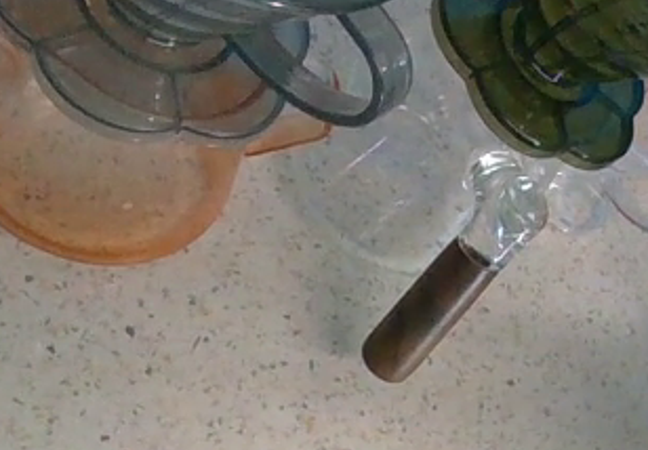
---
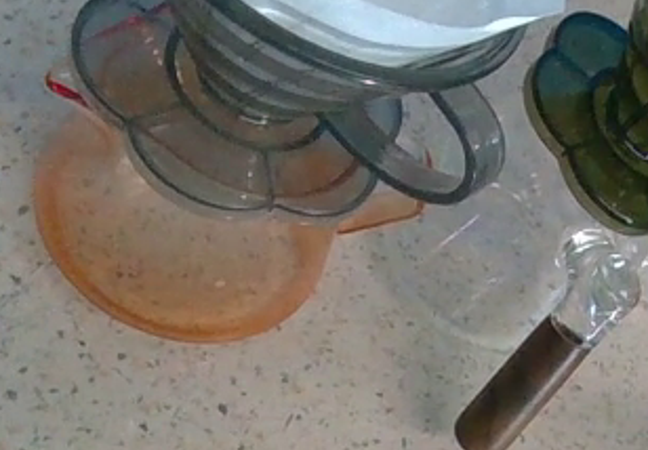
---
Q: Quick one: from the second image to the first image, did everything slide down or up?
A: up
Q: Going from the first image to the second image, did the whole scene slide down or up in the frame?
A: down
